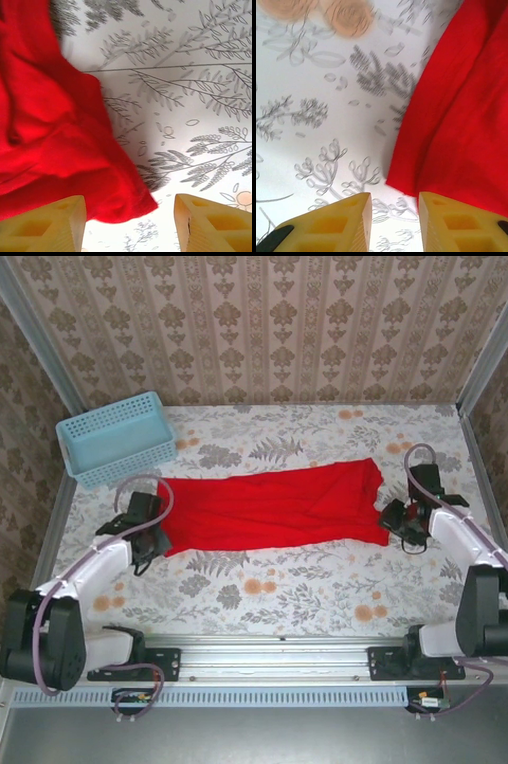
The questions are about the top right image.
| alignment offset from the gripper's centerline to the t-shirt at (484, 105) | Right: 5.7 centimeters; up: 2.7 centimeters |
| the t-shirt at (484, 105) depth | 12.9 centimeters |
